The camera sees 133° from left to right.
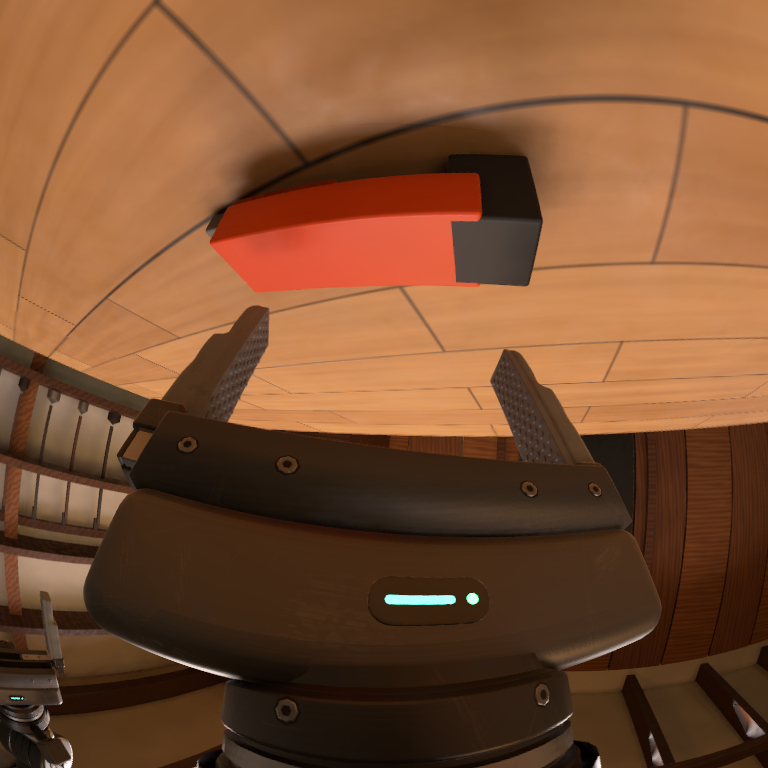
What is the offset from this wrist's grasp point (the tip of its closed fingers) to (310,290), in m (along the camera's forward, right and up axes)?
(0.107, -0.061, 0.058)

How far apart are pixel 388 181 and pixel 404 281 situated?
0.166 ft

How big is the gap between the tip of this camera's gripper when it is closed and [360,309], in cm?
13.9

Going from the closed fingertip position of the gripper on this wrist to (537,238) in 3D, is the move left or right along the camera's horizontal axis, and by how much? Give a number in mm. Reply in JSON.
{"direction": "right", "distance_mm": 59}

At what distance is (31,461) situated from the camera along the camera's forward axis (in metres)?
1.121

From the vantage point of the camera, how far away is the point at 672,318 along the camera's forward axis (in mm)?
207

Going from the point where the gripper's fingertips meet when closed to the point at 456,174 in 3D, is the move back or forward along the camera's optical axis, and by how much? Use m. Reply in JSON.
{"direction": "back", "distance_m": 0.034}

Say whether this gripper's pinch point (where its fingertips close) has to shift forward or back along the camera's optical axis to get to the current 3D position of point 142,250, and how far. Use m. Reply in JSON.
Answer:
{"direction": "forward", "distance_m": 0.054}

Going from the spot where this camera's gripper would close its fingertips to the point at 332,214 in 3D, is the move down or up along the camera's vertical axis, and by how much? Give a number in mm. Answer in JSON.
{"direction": "up", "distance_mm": 52}

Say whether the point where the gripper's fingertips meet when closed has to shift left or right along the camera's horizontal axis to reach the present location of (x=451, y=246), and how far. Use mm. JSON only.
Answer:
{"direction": "right", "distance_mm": 27}

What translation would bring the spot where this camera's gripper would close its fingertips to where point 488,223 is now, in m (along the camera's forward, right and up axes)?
(-0.040, 0.038, 0.043)

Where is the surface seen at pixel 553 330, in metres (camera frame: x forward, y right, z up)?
(0.269, 0.152, 0.048)

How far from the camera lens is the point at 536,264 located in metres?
0.193

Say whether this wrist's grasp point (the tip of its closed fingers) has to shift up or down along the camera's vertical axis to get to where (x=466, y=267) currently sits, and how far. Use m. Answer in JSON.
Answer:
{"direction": "up", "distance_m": 0.034}

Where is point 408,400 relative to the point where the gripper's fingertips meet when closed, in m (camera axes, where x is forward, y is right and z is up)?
(0.388, 0.038, -0.045)

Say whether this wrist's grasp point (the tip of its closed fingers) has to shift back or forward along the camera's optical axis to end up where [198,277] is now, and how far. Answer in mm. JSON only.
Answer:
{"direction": "forward", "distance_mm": 94}

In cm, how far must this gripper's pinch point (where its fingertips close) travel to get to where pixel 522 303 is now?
14.5

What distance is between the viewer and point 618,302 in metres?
0.210

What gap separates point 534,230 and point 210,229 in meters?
0.178
